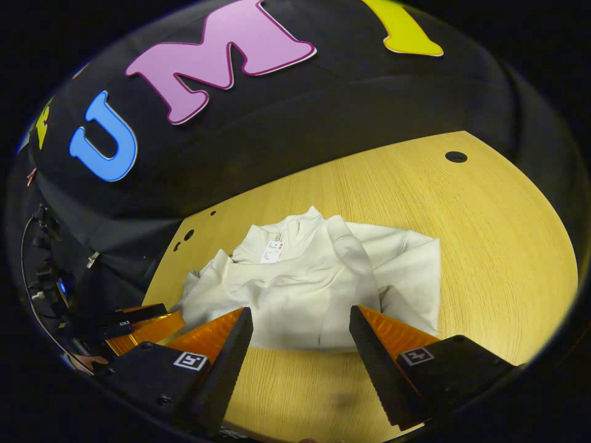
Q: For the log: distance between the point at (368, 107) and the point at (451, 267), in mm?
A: 417 millimetres
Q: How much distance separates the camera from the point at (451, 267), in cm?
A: 20.9 centimetres
